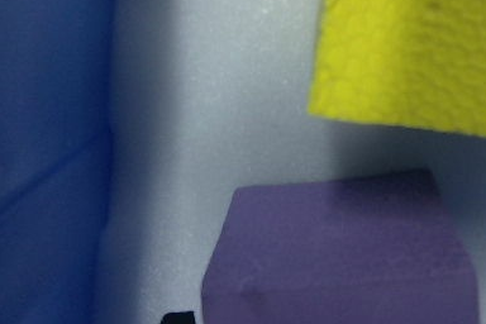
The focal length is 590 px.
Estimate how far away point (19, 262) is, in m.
0.133
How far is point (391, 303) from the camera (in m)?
0.126
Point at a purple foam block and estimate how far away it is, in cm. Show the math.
Pixel: (341, 303)
Opposite edges: (203, 311), (477, 292)
Size in the image = √((477 − 203)² + (311 − 292)²) = 275 px
Physical size ≈ 5.9 cm
Depth = focal length × physical size ÷ size in the image = 590 × 5.9 ÷ 275 = 12.7 cm
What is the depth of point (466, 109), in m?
0.108
